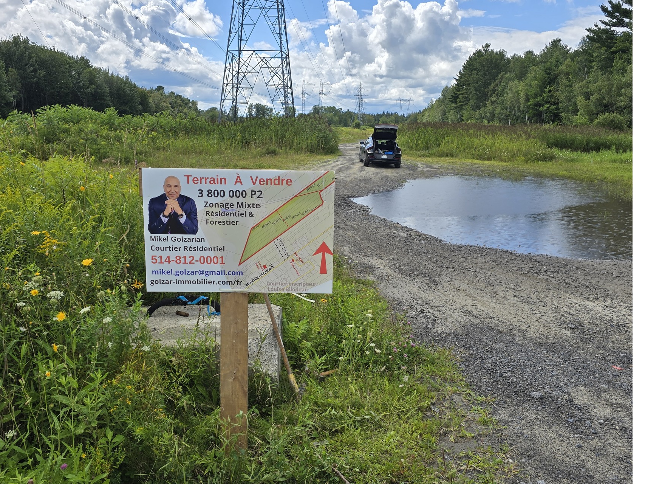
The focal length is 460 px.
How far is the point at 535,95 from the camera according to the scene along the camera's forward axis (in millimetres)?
66358

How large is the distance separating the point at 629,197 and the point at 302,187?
14.2 metres

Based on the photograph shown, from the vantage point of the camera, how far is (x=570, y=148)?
88.6 ft

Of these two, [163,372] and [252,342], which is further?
[252,342]

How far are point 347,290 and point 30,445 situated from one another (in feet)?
10.6

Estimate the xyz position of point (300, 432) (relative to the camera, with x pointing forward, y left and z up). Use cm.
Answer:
(275, 13, -113)

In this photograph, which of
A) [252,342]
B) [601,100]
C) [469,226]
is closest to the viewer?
[252,342]

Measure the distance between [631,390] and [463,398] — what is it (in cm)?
133

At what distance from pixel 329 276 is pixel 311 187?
52 centimetres

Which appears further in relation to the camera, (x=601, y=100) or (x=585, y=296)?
(x=601, y=100)

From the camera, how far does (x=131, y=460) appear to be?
2.25 m

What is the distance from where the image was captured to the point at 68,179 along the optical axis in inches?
162

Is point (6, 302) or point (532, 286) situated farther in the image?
point (532, 286)

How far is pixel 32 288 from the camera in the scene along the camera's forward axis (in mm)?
2494

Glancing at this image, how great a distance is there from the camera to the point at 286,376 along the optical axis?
325 centimetres

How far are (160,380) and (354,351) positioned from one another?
62.8 inches

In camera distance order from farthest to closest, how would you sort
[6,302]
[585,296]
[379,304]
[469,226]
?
[469,226] → [585,296] → [379,304] → [6,302]

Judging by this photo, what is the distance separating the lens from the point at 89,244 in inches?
130

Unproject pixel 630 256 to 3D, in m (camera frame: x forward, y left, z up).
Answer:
(7.57, -4.95, -0.24)

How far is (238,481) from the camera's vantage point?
90.5 inches

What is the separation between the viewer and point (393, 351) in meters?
3.74

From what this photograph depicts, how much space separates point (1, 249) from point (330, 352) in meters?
2.40

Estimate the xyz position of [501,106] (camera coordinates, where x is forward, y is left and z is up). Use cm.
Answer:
(8038, -3084, 2324)
